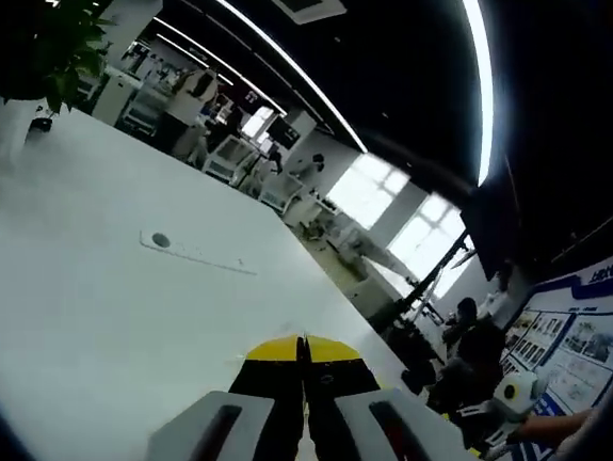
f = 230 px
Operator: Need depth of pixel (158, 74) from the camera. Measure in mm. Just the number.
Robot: 3369
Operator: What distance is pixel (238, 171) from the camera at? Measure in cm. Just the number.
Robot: 276.3
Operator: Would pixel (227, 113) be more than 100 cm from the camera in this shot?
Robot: yes
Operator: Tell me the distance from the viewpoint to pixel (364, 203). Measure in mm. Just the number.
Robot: 5511
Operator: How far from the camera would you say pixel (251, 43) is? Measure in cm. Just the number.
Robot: 369.3
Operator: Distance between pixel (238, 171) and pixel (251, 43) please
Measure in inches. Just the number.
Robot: 142.2
